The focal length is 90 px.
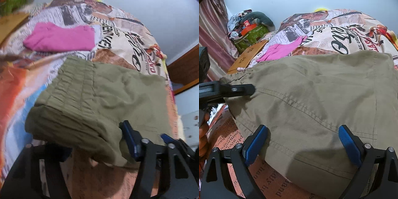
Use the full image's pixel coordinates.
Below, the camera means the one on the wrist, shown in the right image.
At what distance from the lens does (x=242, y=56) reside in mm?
709

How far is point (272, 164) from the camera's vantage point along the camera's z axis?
0.296ft

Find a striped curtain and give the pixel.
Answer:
(205, 38)

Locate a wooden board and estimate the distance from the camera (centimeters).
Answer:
(248,58), 60.9 centimeters

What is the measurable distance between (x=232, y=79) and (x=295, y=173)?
0.754 ft

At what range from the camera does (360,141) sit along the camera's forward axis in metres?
0.069

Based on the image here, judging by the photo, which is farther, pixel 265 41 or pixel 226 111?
pixel 265 41

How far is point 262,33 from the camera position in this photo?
1.224 metres

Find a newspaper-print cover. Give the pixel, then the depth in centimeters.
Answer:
(350, 38), 23.2 centimeters

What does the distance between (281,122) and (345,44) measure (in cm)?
28.5

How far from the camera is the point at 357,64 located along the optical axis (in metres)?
0.179

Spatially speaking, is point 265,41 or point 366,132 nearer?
point 366,132

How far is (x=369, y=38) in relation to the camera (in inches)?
8.90

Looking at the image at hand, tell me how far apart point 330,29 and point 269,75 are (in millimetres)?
313

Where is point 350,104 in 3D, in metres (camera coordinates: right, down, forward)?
(0.079, 0.008, 0.128)

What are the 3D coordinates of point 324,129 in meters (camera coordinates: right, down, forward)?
(0.033, 0.038, 0.113)

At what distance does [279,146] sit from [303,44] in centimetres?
28.9

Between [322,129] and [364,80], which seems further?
[364,80]

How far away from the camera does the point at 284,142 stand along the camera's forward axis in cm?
10.3

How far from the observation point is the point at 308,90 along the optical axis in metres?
0.145
